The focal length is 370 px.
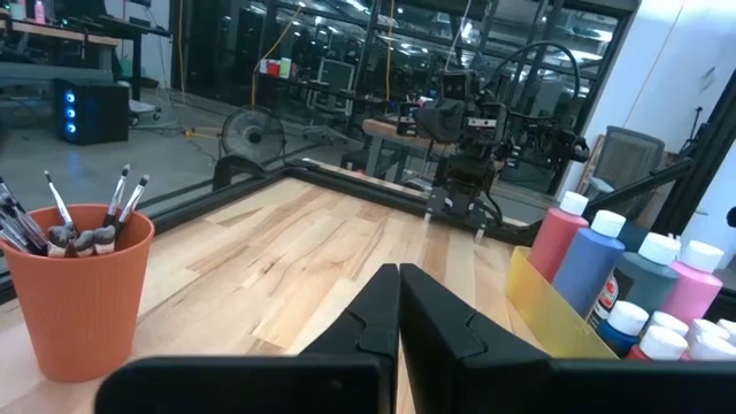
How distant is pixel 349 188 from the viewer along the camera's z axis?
2.611 feet

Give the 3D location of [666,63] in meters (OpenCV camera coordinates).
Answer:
(3.329, -1.650, 4.136)

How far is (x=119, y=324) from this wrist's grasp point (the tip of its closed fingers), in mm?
246

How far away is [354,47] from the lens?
4517 millimetres

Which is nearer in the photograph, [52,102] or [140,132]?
[52,102]

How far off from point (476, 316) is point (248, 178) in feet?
2.20

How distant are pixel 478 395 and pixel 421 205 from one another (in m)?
0.73

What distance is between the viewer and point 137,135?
360.5cm

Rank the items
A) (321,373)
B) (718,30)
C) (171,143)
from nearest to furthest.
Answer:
(321,373), (171,143), (718,30)

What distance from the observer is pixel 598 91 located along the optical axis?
4549 mm

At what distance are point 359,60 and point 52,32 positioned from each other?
292.4cm

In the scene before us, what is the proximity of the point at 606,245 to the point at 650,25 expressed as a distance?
5143 millimetres

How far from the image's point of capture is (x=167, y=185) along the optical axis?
106.64 inches

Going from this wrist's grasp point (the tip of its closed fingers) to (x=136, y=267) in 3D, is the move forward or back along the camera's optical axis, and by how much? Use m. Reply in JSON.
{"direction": "forward", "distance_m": 0.140}

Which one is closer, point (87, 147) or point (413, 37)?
point (87, 147)

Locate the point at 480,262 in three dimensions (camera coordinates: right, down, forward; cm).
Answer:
(18.1, 8.6, 61.3)

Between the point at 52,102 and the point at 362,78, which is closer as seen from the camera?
the point at 52,102

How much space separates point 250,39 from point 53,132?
2407 mm

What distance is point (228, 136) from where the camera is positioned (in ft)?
10.54

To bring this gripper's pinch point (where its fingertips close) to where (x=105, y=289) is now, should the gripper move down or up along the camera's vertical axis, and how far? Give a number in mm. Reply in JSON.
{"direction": "down", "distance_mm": 31}

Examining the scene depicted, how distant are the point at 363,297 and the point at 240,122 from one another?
3447 mm

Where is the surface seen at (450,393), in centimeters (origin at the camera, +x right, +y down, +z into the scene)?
(1.4, 3.2, 6.4)

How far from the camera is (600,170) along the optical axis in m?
2.89

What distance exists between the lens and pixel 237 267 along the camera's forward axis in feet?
1.44

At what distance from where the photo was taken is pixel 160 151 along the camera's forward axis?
3.35 m

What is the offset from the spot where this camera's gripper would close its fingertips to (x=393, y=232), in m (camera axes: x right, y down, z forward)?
(0.031, 0.020, 0.541)

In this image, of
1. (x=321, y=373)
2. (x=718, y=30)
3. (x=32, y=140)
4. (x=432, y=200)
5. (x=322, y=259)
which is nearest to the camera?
(x=321, y=373)
